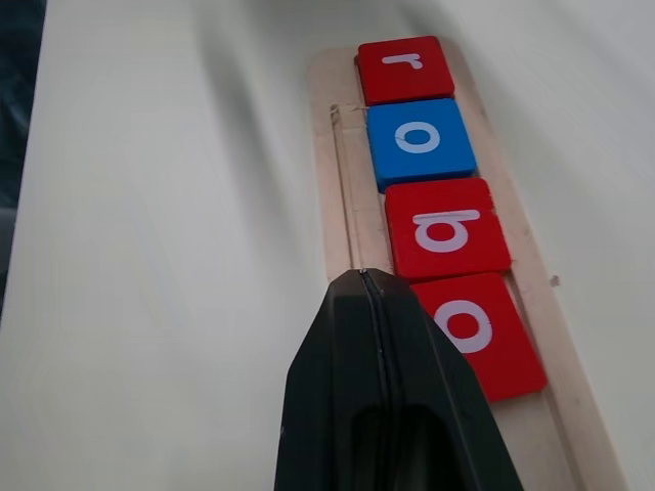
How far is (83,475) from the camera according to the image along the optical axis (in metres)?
0.108

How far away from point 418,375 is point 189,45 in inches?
6.88

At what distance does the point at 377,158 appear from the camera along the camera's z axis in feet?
0.425

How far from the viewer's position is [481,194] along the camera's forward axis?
4.76 inches

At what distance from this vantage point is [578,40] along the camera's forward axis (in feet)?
0.538

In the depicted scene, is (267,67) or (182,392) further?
(267,67)

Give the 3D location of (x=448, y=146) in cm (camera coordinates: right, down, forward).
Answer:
(4.0, -3.1, 12.9)

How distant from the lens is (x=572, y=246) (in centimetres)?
12.6

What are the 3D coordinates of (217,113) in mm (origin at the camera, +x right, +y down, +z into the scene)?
(-41, -52, 159)

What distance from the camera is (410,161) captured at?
5.01 inches

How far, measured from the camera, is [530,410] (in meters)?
0.101

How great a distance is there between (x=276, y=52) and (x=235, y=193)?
71 millimetres

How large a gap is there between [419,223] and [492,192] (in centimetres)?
3.0

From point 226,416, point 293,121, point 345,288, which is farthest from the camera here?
point 293,121

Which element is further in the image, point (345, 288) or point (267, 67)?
point (267, 67)

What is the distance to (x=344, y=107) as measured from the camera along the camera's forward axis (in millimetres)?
145

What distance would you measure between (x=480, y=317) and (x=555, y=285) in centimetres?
3.3

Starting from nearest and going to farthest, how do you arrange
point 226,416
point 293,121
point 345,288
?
point 345,288, point 226,416, point 293,121

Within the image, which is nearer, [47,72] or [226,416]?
[226,416]

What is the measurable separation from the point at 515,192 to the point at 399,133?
0.138ft

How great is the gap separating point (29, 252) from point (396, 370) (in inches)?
5.43

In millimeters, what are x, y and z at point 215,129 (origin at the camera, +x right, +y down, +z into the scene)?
(-41, -45, 156)

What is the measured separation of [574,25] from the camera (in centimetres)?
16.8
